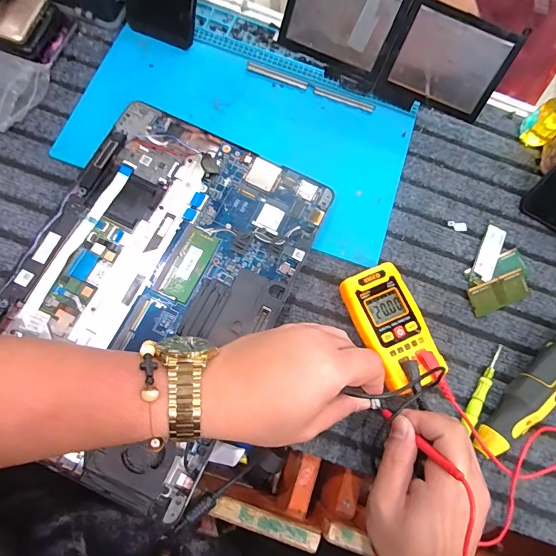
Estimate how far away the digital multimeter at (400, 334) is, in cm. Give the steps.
Opposite edges: (355, 274), (408, 383)
Real size ~ 11.2 cm
Apparent size = sqrt((408 - 355)**2 + (383 - 274)**2) = 121 px
Focal length ~ 380 px
Distance = focal length * real size / apparent size = 380 * 11.2 / 121 = 35.2 cm
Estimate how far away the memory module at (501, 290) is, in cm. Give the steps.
Opposite edges: (470, 304), (526, 282)
Real size ~ 6.1 cm
Apparent size = sqrt((526 - 470)**2 + (304 - 282)**2) = 60 px
Distance = focal length * real size / apparent size = 380 * 6.1 / 60 = 38.6 cm
